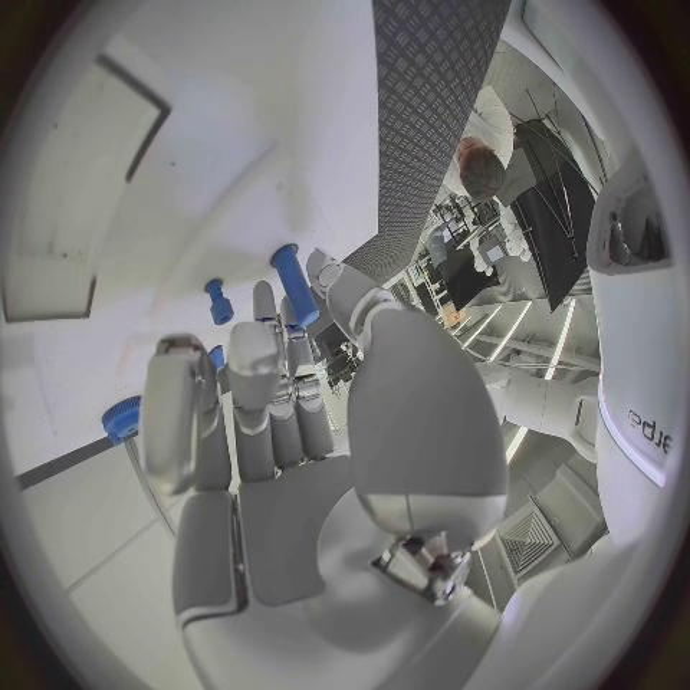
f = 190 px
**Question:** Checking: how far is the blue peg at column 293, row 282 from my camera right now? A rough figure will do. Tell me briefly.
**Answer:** Its depth is about 0.12 m.

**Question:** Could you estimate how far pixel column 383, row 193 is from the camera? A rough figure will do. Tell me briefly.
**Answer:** Around 0.15 m.

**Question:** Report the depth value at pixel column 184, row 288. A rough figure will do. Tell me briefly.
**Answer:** Approximately 0.09 m.

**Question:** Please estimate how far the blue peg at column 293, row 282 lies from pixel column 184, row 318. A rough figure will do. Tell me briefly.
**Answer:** roughly 0.08 m

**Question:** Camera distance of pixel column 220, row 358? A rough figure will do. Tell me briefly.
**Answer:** It's 0.18 m away.

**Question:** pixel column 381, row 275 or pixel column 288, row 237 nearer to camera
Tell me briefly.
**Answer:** Pixel column 288, row 237 is nearer the lens.

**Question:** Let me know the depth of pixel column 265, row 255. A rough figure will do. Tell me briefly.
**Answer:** I'd say 0.12 m.

